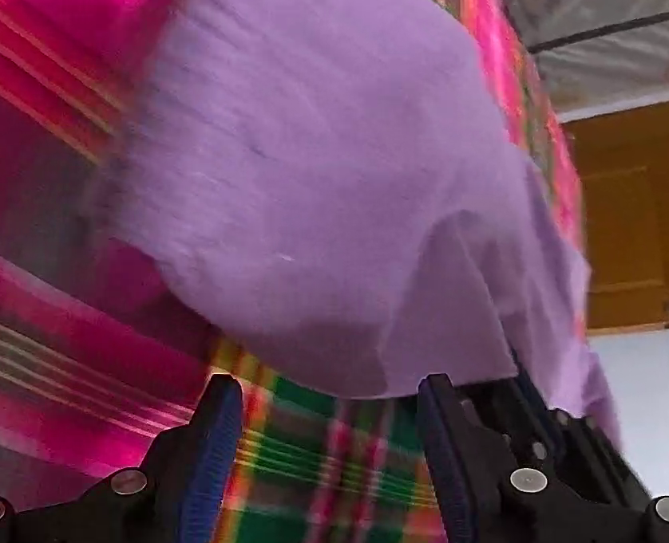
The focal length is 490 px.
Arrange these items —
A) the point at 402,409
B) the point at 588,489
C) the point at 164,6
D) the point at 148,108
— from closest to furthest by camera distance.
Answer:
the point at 148,108 < the point at 164,6 < the point at 588,489 < the point at 402,409

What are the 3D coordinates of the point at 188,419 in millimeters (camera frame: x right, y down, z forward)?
(-43, 44, 136)

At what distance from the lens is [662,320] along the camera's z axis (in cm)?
114.3

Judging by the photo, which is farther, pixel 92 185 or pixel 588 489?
pixel 588 489

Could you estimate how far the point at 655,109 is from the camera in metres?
1.63

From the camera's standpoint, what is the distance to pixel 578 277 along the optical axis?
1.164ft

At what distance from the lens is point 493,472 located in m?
0.08

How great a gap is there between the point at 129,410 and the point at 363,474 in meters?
0.12

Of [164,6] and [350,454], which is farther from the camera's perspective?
[350,454]

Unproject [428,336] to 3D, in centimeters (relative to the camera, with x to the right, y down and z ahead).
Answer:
(3.2, 2.2, 16.7)

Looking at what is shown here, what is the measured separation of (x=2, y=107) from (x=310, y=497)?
165mm

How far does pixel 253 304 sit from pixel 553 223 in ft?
0.94

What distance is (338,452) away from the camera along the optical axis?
0.616 feet

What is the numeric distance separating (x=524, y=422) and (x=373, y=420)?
70mm

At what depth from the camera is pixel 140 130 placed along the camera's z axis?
0.11 meters

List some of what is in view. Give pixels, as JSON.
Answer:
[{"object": "purple garment", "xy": [323, 159]}]

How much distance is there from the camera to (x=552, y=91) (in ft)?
5.94

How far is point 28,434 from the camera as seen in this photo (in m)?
0.10
